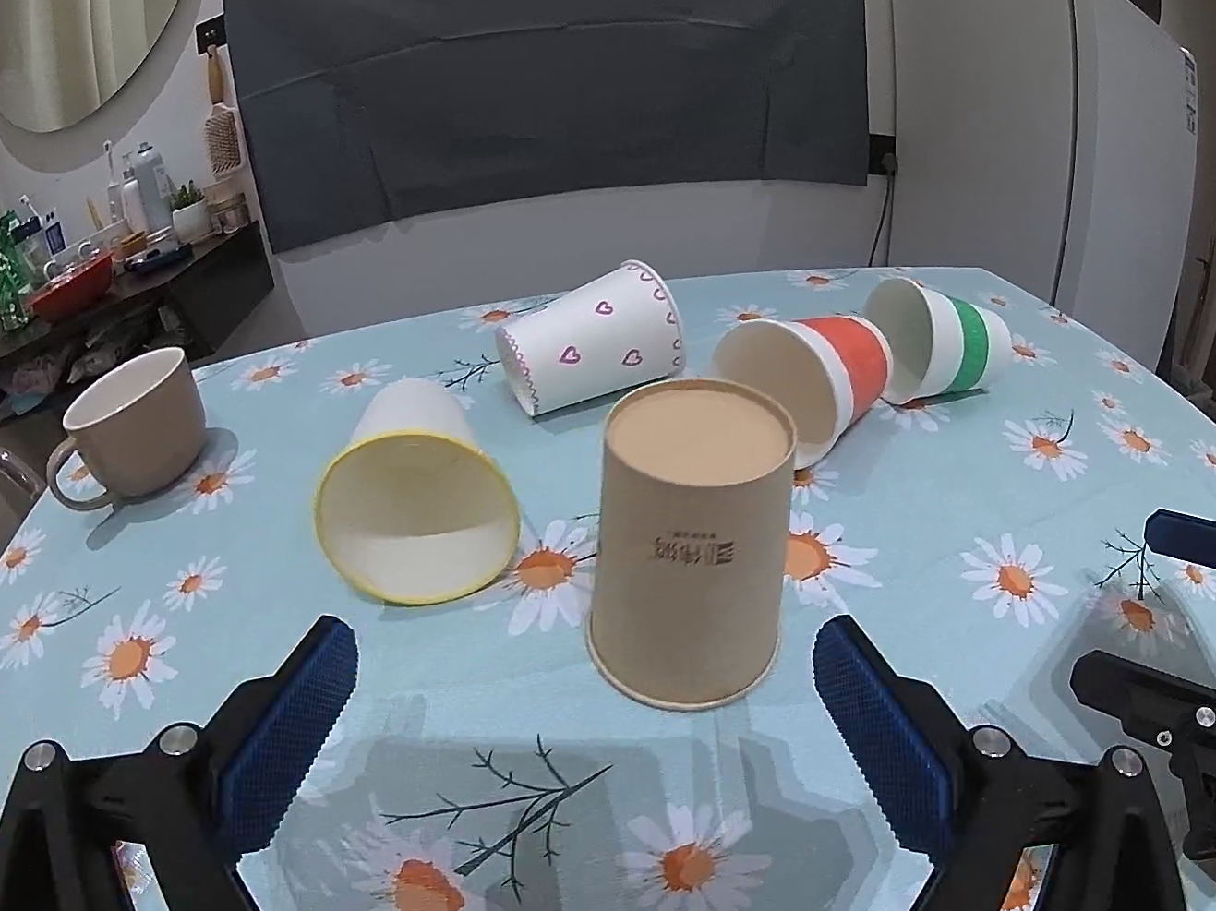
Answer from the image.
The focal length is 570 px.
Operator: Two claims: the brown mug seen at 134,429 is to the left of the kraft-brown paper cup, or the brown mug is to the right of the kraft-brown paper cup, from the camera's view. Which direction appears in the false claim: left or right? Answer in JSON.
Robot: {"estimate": "right"}
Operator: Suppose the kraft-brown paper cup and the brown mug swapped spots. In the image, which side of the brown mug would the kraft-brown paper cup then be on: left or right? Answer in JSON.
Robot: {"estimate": "left"}
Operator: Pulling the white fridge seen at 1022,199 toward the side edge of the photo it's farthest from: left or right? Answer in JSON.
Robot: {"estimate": "left"}
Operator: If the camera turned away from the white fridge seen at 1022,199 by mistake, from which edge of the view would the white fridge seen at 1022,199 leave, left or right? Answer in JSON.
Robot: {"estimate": "right"}
